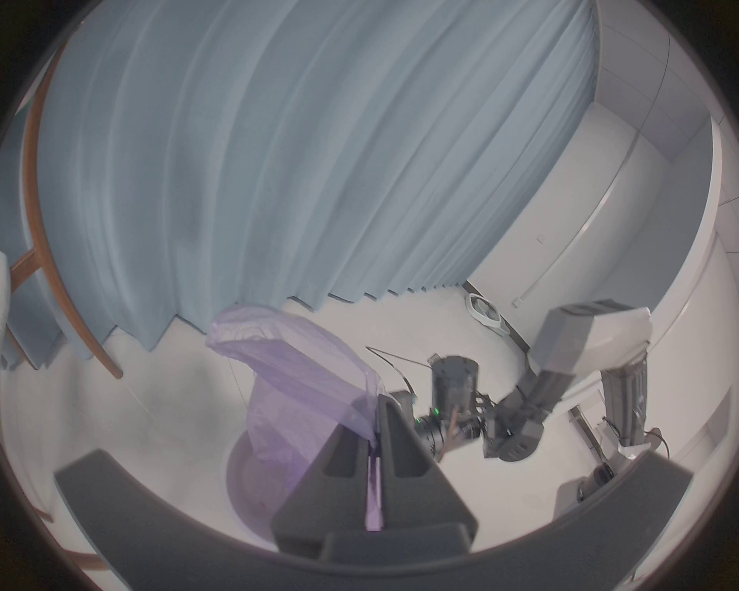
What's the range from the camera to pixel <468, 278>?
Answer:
204.3 centimeters
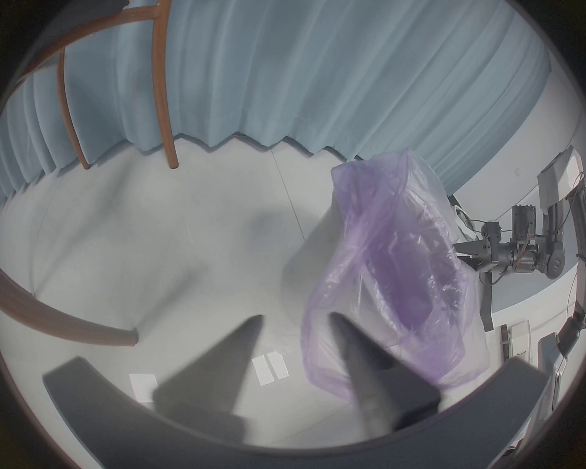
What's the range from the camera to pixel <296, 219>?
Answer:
41.2 centimeters
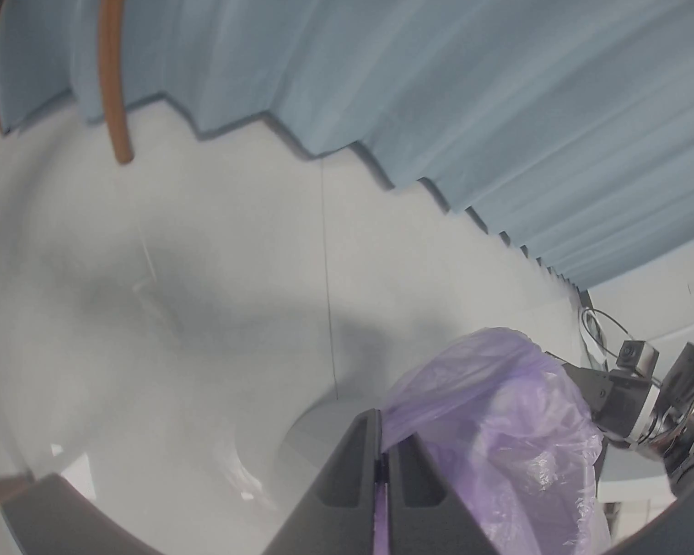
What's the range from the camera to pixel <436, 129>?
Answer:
35.1 centimeters
